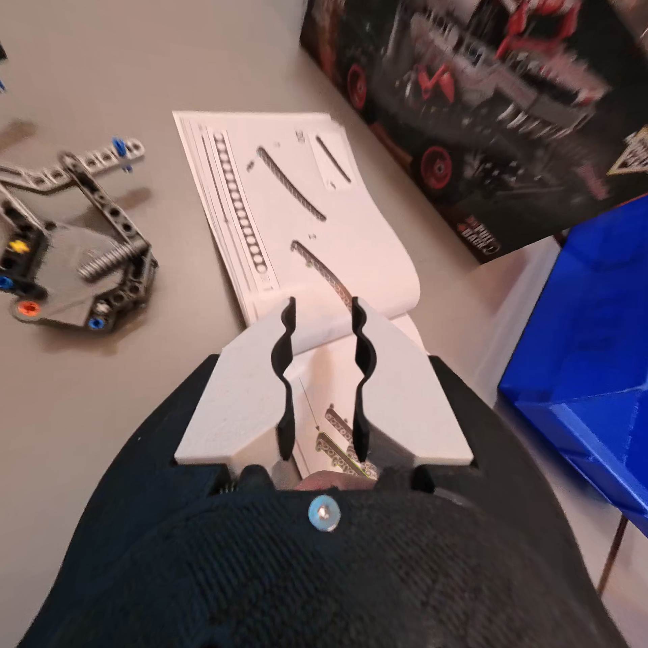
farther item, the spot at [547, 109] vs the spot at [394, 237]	spot at [394, 237]
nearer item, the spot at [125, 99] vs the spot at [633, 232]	spot at [125, 99]
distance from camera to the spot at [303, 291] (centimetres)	19.7
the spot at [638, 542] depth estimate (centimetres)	28.4
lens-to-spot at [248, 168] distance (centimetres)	20.2
